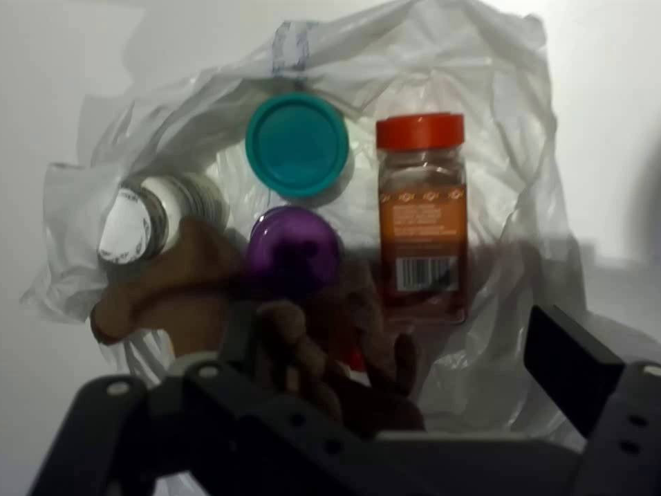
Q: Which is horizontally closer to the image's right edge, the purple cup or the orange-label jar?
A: The orange-label jar.
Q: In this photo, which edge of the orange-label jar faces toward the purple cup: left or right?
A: Left.
